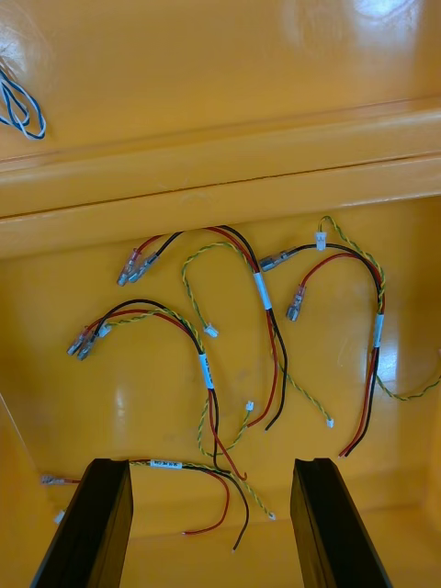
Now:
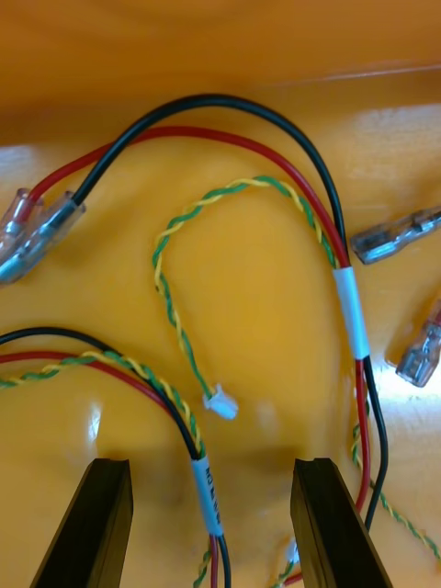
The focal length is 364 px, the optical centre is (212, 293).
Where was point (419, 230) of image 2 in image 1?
[282, 258]
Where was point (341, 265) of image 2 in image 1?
[255, 272]
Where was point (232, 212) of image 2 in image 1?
[211, 253]
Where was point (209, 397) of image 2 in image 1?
[205, 327]
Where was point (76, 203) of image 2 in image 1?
[157, 255]
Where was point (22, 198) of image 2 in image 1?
[135, 251]
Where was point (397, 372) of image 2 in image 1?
[285, 316]
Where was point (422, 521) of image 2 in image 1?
[311, 391]
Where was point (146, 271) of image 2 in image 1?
[179, 276]
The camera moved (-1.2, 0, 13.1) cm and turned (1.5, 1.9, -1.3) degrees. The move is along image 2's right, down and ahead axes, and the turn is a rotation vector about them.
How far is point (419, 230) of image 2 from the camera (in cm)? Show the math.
Same point in image 1: (282, 258)
Lens distortion: small
Without the rotation = (282, 258) rotated by (-1.5, -1.9, 1.3) degrees = (270, 269)
Shift in x = 270 − 419 = -149 px
Pixels from centre = 270 − 212 = 58 px
Depth = (focal length × move right − pixels from centre × move ahead) / shift = (364 × (-1.2) − 58 × 13.1) / (-149) = (-436.8 − 759.8) / (-149) = -1196.6 / (-149) = 8.0 cm
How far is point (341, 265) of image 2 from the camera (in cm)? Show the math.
Same point in image 1: (255, 272)
Lens distortion: small
Without the rotation = (255, 272) rotated by (-1.5, -1.9, 1.3) degrees = (243, 282)
Shift in x = 243 − 341 = -98 px
Pixels from centre = 243 − 212 = 31 px
Depth = (focal length × move right − pixels from centre × move ahead) / shift = (364 × (-1.2) − 31 × 13.1) / (-98) = (-436.8 − 406.1) / (-98) = -842.9 / (-98) = 8.6 cm
